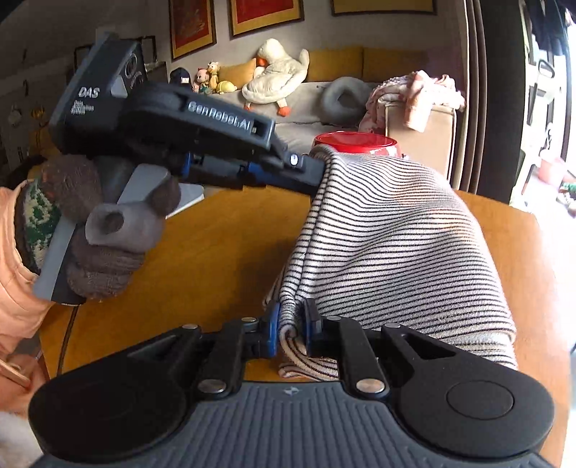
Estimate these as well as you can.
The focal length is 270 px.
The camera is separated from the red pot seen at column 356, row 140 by 63.7cm.
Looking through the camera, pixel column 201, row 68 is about 195.3cm away.
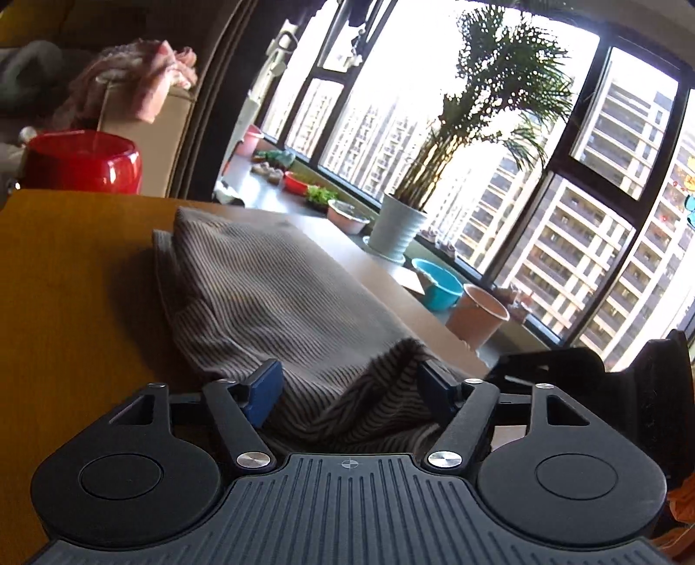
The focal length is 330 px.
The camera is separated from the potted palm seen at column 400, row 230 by 193.8cm.
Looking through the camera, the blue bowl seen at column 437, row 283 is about 188.5cm away.
